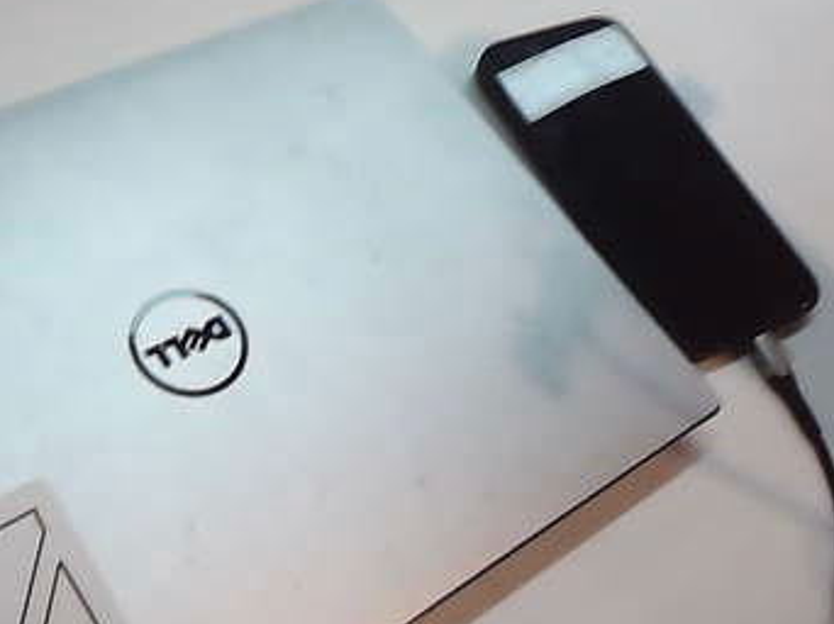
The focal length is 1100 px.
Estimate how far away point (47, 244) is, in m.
0.376
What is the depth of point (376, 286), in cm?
39.7
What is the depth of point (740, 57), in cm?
53.5
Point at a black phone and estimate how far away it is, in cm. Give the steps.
Position in the image: (613, 142)
Edges: (530, 34), (759, 335)
Apparent size = √((759 − 530)² + (335 − 34)²) = 378 px
Real size ≈ 16.2 cm
Distance from the camera = focal length × real size ÷ apparent size = 1100 × 16.2 ÷ 378 = 47.1 cm
